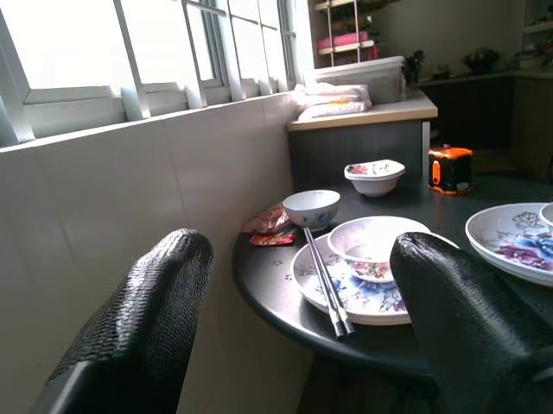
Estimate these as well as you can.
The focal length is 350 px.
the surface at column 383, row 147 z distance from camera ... 93.1 cm
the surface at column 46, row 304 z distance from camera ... 33.3 cm
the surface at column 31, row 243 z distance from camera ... 32.0 cm
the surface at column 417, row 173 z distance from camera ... 91.7 cm
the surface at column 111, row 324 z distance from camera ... 6.2 cm
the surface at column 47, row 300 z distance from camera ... 33.4 cm
